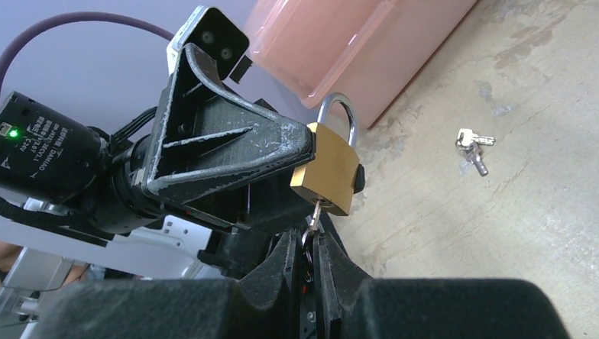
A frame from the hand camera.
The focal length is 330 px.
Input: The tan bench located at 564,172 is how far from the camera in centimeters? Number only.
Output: 26.2
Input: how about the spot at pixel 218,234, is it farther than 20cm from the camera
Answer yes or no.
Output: yes
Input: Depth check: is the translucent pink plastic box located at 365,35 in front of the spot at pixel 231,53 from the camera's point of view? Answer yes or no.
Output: no
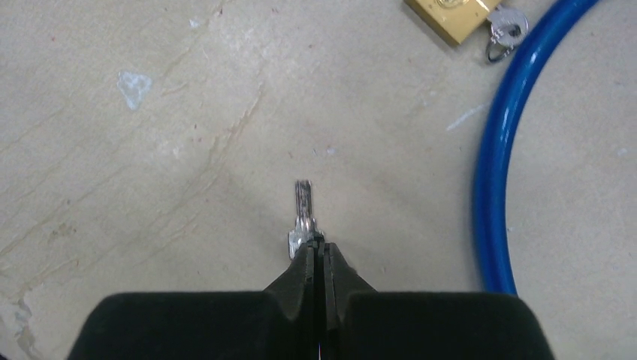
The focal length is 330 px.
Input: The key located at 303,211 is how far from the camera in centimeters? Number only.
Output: 15.9
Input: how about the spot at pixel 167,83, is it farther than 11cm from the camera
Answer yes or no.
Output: yes
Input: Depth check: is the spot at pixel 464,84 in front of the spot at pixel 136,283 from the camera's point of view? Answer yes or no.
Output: yes
